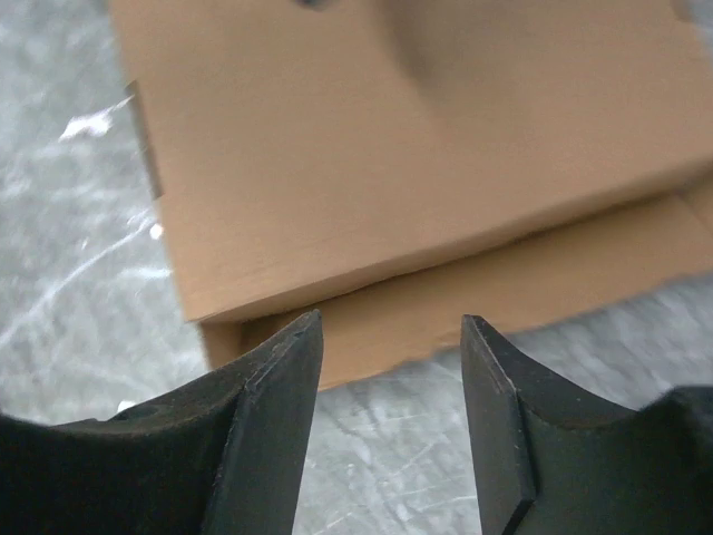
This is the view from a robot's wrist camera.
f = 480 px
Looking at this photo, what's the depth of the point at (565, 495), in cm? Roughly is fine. 5
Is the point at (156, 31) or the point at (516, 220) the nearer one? point at (516, 220)
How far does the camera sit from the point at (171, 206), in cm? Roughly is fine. 23
